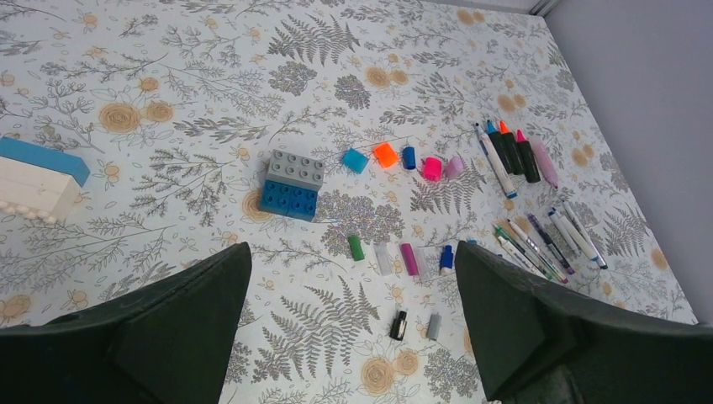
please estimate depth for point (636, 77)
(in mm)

705

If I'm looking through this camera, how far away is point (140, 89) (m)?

0.422

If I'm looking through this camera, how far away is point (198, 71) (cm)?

45.9

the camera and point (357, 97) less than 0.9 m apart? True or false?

True

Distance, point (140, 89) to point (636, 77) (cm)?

86.2

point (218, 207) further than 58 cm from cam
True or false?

False

